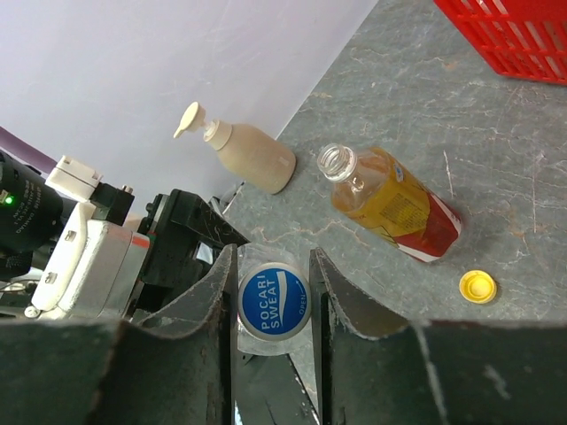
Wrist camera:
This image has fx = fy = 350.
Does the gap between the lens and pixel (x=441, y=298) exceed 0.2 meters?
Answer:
Yes.
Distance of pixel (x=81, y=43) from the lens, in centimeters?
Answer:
Roughly 57.4 centimeters from the viewpoint.
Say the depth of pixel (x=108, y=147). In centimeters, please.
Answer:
Approximately 67.5 centimeters.
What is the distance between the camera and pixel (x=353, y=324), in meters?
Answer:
The depth is 0.070 meters.
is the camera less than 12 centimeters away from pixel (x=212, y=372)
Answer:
Yes.
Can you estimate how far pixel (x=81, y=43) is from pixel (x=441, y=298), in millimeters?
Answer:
They're about 661 millimeters apart.
